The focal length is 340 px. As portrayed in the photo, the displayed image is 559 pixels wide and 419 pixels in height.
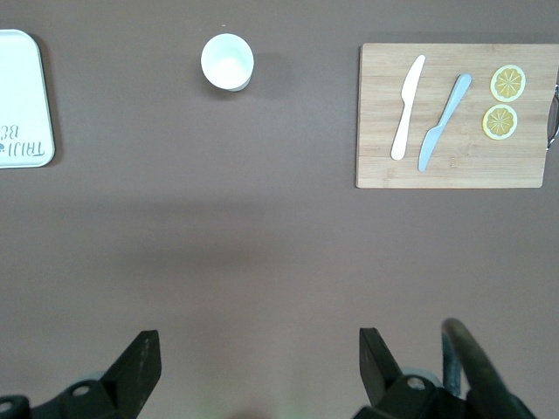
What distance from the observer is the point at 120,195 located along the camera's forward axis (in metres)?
0.599

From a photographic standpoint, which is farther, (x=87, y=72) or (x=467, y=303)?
(x=467, y=303)

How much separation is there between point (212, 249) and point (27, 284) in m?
0.354

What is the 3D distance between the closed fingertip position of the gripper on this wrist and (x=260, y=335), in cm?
51.6

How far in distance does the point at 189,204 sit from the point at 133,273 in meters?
0.170

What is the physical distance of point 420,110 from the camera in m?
0.569

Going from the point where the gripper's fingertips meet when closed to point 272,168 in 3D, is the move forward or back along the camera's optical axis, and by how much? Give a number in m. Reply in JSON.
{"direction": "forward", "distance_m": 0.431}

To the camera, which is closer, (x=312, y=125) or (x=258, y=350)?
(x=312, y=125)

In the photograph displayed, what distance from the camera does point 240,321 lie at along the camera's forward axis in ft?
2.104

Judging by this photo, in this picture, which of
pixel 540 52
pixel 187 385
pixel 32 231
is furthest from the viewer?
pixel 187 385

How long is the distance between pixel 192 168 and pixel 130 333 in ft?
1.111

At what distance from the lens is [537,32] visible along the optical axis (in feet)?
1.838

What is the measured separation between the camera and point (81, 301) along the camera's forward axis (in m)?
0.630

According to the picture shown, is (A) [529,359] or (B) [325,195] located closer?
(B) [325,195]

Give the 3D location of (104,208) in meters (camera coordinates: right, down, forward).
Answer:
(-0.317, -0.005, 0.602)

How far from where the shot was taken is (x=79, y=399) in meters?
0.099

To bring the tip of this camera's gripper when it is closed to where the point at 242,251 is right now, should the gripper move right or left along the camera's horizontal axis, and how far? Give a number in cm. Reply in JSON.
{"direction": "left", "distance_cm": 6.1}

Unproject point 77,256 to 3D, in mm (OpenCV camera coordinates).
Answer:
(-375, 83, 616)

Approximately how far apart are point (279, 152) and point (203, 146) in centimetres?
13.2

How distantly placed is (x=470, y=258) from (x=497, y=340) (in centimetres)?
18.2

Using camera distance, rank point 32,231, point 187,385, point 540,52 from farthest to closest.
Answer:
point 187,385 → point 32,231 → point 540,52

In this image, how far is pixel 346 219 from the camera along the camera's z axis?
2.004ft

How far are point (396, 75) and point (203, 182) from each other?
0.376 meters

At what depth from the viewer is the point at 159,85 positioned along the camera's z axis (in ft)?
1.868

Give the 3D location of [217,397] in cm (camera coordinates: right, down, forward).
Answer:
(-12.8, 37.1, 66.7)

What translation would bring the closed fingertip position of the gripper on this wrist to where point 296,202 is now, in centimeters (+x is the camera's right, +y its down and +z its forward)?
(3.7, -7.4, 44.1)

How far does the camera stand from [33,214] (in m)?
0.602
